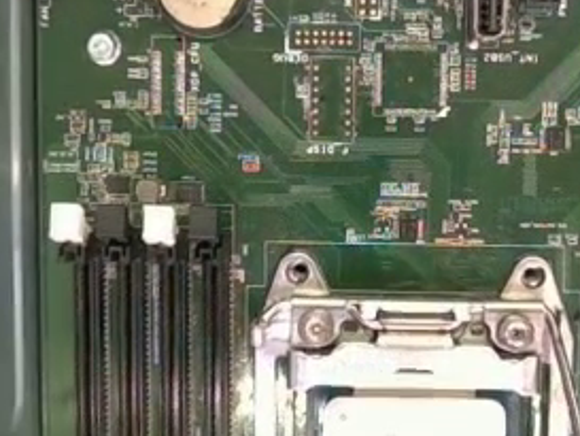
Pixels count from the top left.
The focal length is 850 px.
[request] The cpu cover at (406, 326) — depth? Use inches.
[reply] approximately 7.7 inches
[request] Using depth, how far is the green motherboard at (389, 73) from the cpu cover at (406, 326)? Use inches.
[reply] approximately 2.3 inches
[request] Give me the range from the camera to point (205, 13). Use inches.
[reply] approximately 7.6 inches
